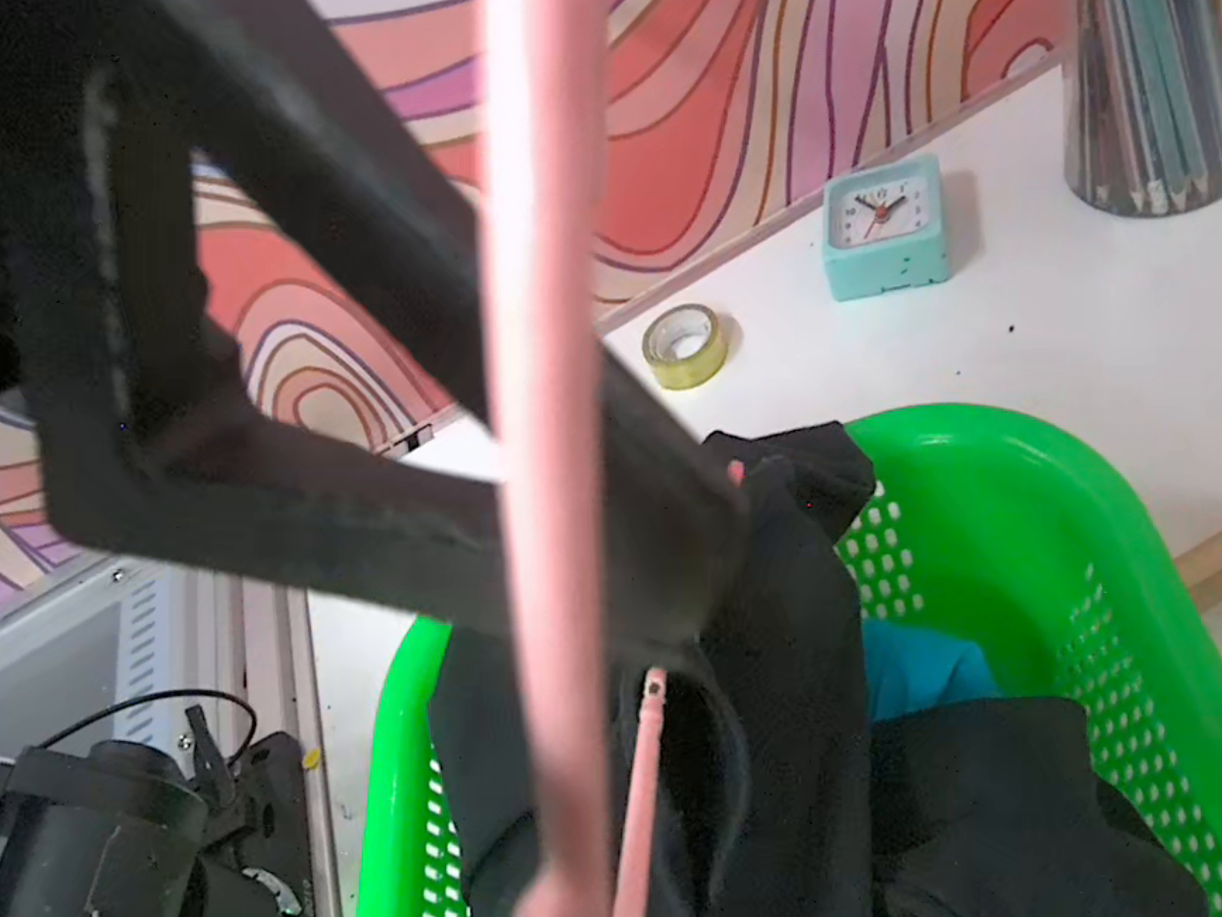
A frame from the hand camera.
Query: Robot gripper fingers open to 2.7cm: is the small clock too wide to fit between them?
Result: yes
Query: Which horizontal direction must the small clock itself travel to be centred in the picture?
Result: left
